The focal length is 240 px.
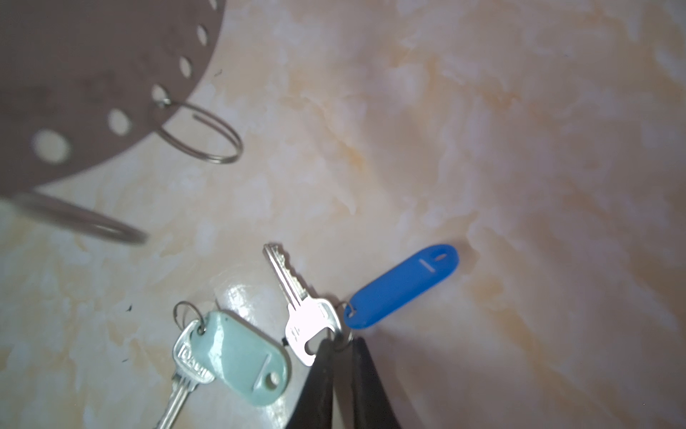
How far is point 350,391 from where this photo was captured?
0.317 ft

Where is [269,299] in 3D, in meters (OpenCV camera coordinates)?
(-0.033, 0.036, 0.111)

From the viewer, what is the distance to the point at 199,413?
0.344ft

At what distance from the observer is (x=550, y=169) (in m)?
0.103

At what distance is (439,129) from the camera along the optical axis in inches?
4.56

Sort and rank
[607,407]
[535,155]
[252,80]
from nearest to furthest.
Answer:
[607,407], [535,155], [252,80]

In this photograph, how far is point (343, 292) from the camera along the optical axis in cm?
10.6

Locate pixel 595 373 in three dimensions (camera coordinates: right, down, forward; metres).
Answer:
(0.090, 0.052, 0.084)

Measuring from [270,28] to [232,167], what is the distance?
8.9 centimetres

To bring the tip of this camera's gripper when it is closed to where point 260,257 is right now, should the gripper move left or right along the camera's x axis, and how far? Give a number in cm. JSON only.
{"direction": "left", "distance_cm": 4.0}

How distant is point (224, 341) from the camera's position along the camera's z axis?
10.8 centimetres

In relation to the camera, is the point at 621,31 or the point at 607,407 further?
the point at 621,31

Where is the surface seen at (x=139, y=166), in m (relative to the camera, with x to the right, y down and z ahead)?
(-0.121, -0.027, 0.144)

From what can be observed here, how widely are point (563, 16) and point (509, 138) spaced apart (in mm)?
69

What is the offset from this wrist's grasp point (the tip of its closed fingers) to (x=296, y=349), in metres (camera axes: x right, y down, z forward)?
(-0.019, 0.003, 0.008)

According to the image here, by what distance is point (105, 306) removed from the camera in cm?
12.6

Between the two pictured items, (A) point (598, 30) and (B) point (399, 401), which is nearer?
(B) point (399, 401)

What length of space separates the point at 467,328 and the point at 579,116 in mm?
100

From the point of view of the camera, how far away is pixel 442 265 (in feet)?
0.317

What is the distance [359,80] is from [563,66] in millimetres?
96

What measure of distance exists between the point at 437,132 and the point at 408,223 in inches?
1.76

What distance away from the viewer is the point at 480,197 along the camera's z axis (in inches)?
4.14

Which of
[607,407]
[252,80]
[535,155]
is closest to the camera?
[607,407]

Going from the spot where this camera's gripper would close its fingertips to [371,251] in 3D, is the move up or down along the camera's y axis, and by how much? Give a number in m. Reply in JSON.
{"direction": "up", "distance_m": 0.035}

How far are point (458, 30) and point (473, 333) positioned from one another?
0.454ft

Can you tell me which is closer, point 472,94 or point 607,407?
point 607,407

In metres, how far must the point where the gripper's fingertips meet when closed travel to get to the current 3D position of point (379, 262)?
0.037
